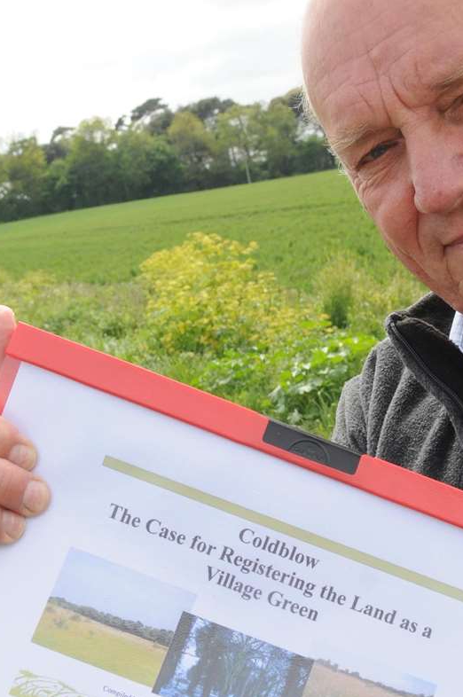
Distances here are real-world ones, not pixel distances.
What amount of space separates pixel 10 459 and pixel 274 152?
5614 centimetres

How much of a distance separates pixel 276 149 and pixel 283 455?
183ft

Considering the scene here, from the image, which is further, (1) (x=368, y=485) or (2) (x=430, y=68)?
(2) (x=430, y=68)

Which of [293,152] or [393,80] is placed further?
[293,152]

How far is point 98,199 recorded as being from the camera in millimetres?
66026

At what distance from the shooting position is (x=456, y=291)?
65.6 inches

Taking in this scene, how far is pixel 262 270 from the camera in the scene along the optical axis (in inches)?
761

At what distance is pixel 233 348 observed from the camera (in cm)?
965

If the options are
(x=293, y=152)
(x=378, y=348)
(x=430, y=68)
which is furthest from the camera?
(x=293, y=152)

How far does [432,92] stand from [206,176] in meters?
61.8

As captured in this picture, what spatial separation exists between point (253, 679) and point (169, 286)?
10569mm

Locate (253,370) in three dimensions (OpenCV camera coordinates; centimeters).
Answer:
(18, 18, 726)

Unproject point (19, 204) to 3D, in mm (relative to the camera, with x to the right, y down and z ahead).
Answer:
(-14587, -9825, 66423)

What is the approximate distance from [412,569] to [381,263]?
46.6 ft

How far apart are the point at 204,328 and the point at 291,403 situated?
4029mm

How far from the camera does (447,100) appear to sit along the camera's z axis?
1603 millimetres

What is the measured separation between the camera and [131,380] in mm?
1144

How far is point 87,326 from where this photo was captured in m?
14.5

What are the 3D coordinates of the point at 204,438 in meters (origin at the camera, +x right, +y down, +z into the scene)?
(-0.03, 0.11, 1.13)

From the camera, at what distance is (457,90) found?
1.59 metres

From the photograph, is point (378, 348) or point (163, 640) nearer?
point (163, 640)

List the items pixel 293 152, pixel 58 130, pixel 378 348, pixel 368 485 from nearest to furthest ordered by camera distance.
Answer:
pixel 368 485, pixel 378 348, pixel 293 152, pixel 58 130

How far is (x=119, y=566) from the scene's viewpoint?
1.12 m
